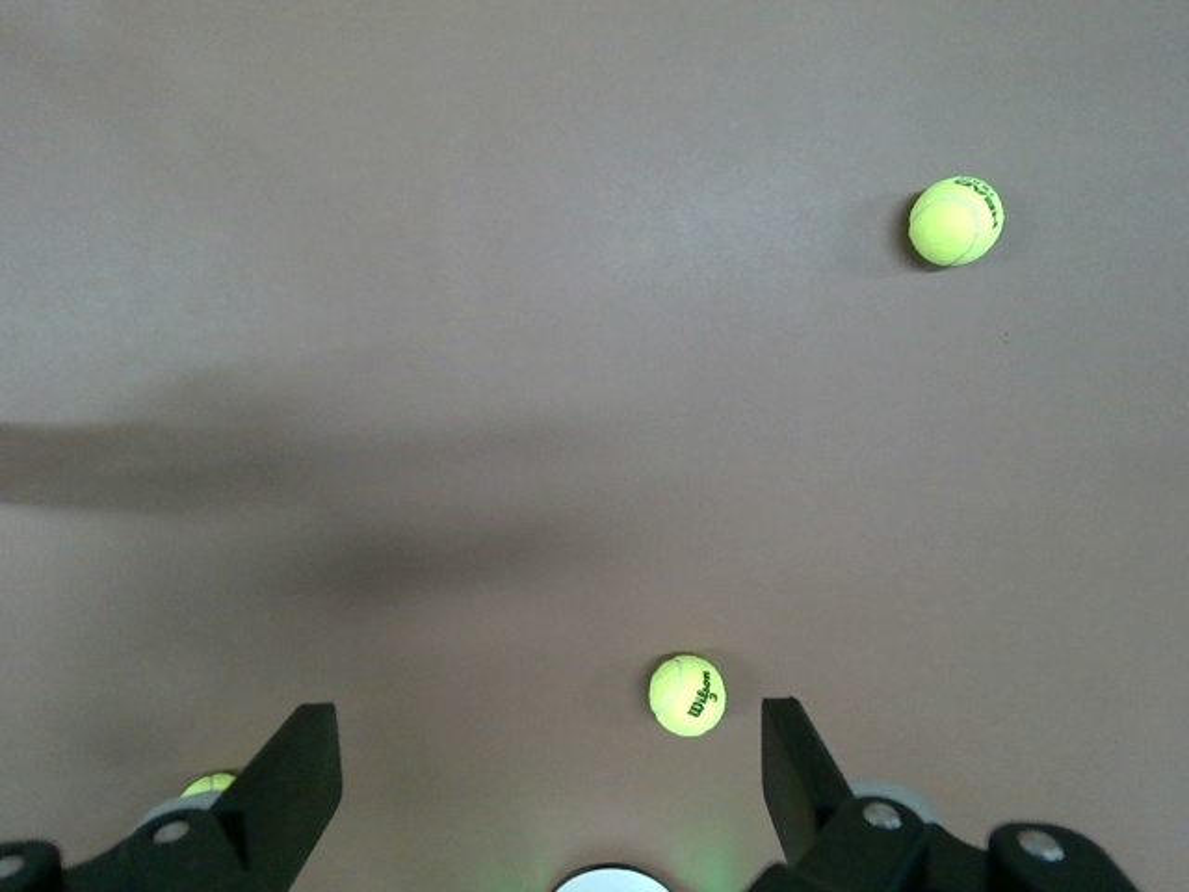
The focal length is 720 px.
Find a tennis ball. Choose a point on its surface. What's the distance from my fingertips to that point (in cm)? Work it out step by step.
Where the fingertips would meet: pixel (551, 710), depth ≈ 16.4 cm
Tennis ball: pixel (955, 218), depth ≈ 53.8 cm
Ahead = object depth - fingertip depth = 53.8 - 16.4 = 37.4 cm
Right of the fingertips ≈ 28.0 cm
Down from the fingertips ≈ -23.4 cm
Distance = √(ahead² + right² + down²) = √(37.4² + 28.0² + (-23.4)²) = 52.3 cm
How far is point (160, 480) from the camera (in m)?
0.651
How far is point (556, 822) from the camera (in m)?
0.710
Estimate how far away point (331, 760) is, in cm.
15.0
